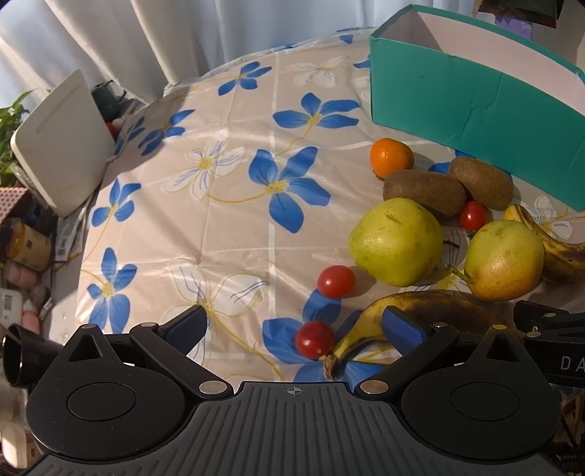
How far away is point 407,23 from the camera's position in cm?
27.4

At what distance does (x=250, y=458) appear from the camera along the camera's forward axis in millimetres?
39

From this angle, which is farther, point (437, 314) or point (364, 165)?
point (364, 165)

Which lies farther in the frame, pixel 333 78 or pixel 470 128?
pixel 333 78

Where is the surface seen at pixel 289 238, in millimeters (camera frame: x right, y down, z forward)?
(-4, -3, 237)

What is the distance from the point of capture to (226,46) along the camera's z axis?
45.0 centimetres

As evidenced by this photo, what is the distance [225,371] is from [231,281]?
76mm

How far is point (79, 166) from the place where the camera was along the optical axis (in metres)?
0.333

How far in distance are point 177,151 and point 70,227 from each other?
9.31 inches

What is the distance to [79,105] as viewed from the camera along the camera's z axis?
0.314 metres

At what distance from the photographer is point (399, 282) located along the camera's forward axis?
17.2cm

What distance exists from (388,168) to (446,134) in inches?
3.72

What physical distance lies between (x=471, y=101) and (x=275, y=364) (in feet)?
0.928

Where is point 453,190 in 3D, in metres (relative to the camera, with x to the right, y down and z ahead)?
(0.128, -0.041, 0.189)

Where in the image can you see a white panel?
(62,142)

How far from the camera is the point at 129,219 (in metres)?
0.297

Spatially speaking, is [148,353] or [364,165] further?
[364,165]

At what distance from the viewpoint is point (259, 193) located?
26.9cm
